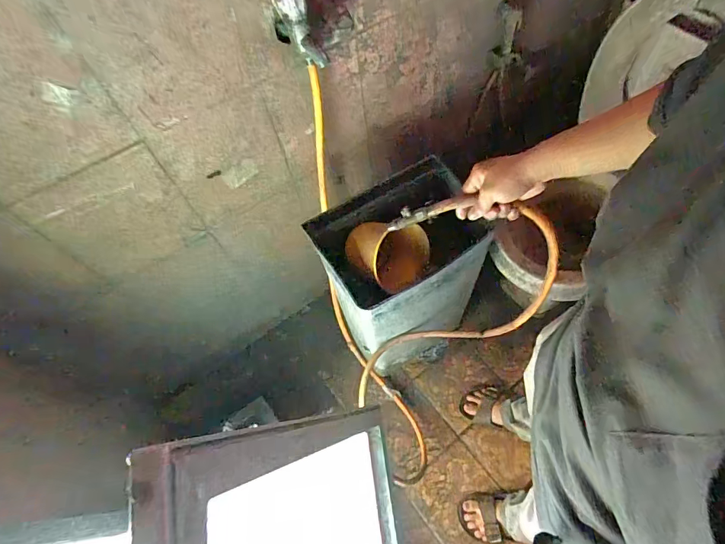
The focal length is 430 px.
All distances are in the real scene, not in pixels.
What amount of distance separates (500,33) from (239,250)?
2.580 ft

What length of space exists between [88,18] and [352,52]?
16.62 inches

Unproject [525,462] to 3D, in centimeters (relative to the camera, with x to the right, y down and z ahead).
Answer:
(42.4, 49.5, 107.7)

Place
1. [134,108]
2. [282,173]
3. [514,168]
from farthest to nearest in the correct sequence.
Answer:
[282,173] → [134,108] → [514,168]

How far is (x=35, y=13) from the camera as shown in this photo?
506 mm

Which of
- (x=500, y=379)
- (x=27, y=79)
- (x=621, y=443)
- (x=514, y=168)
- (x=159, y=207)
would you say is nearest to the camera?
(x=621, y=443)

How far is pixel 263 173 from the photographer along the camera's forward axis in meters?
0.87

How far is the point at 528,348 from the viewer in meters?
1.21

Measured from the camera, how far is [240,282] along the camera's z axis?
1080 mm

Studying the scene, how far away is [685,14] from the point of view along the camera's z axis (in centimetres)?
78.6

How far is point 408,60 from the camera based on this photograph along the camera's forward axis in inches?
35.43

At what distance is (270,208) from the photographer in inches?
37.91

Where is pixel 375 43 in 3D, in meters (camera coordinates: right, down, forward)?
(0.027, -0.438, 0.821)

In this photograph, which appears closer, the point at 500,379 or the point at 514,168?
the point at 514,168

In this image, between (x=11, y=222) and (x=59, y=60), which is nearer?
(x=59, y=60)

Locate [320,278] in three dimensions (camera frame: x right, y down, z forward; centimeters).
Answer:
(-11.7, 1.8, 123.9)

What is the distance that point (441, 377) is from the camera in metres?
1.22

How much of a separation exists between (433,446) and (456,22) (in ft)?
3.35

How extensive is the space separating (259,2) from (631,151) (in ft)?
1.81

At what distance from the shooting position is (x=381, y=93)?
3.034 ft

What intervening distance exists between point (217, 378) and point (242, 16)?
88.7 cm

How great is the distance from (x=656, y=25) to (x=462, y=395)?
974mm

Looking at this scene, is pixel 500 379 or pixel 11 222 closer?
pixel 11 222
